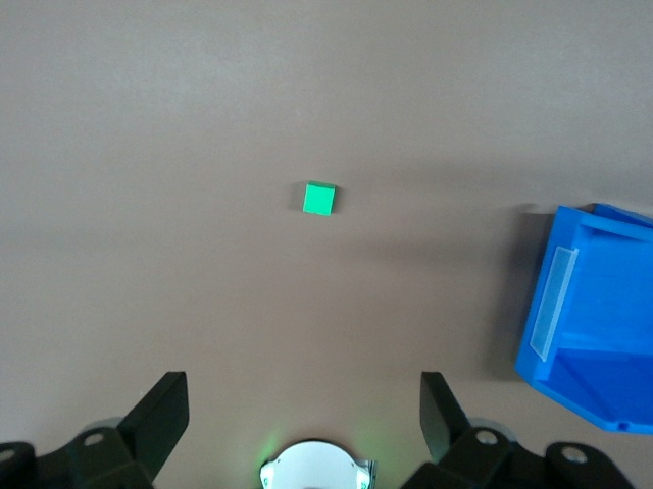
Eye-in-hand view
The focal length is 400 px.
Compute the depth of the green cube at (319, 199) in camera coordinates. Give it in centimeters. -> 50.2cm.
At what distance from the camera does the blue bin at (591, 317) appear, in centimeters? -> 58.2cm.
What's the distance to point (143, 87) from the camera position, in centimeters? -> 49.4cm.
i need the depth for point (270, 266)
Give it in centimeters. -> 56.7cm.
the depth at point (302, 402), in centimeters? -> 64.5cm.
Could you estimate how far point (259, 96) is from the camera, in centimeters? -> 49.2cm.
